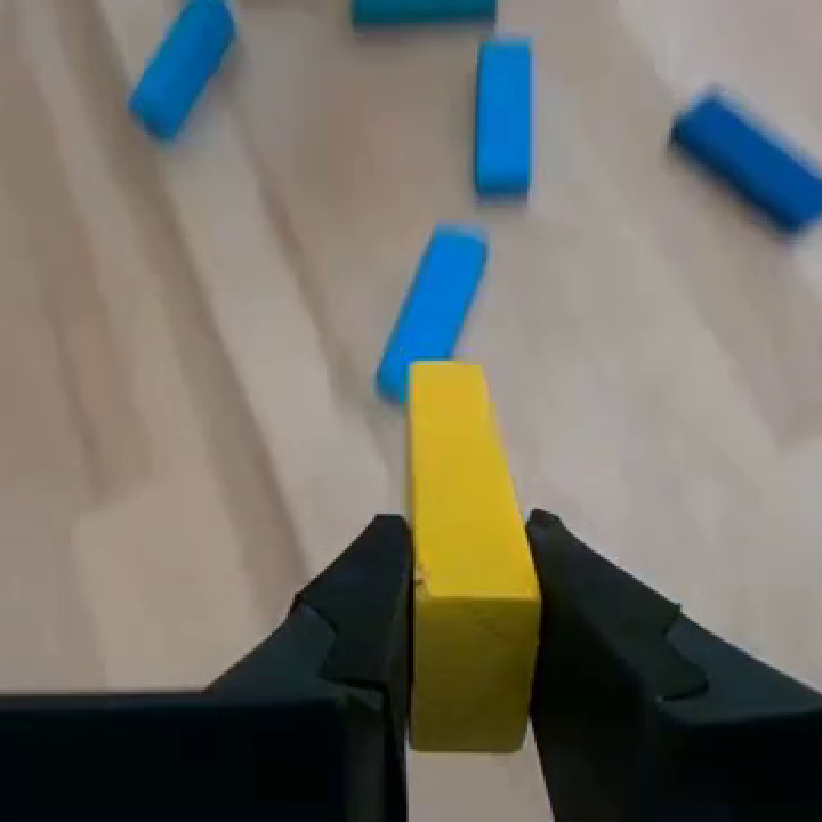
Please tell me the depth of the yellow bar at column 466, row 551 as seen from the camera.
88 millimetres.
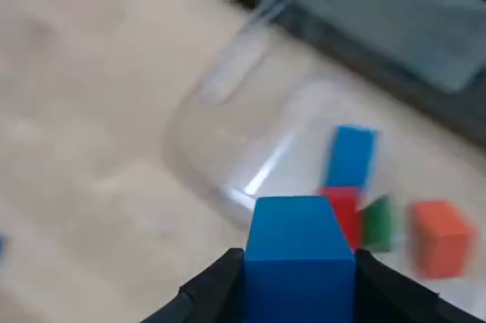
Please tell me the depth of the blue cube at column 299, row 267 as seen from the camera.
94 millimetres.
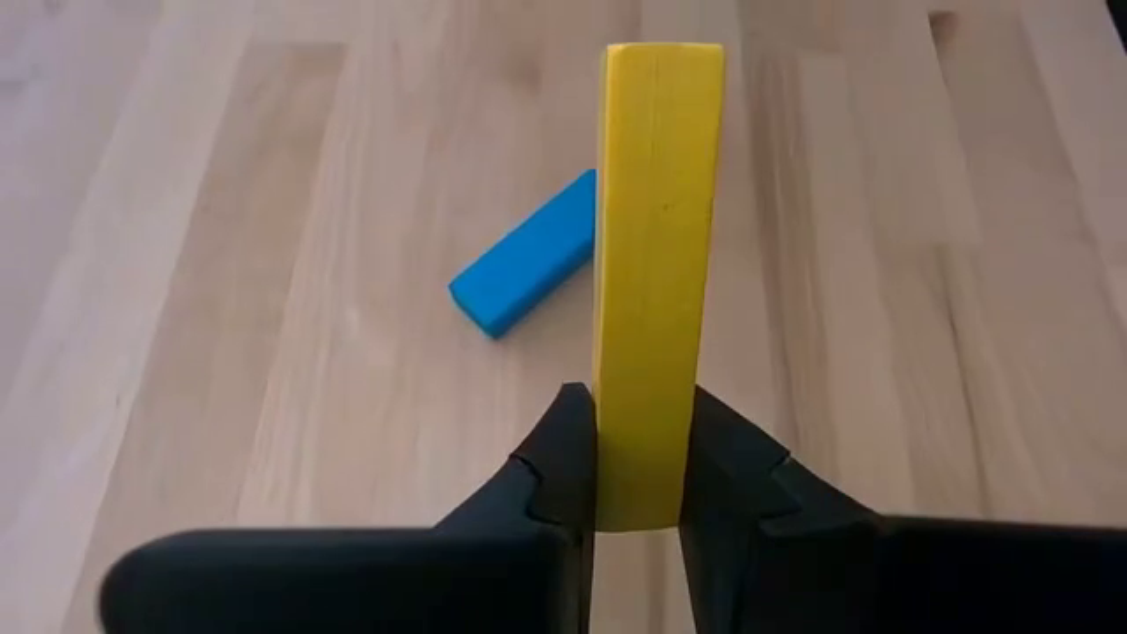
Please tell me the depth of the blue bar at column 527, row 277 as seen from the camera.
212 millimetres.
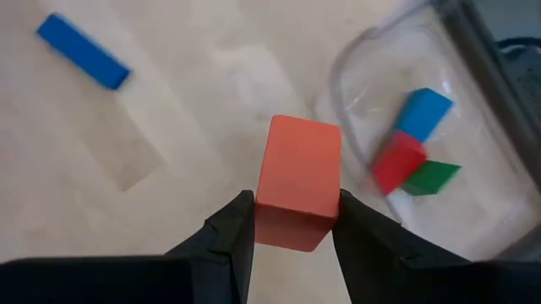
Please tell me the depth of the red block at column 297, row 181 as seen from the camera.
94 millimetres.
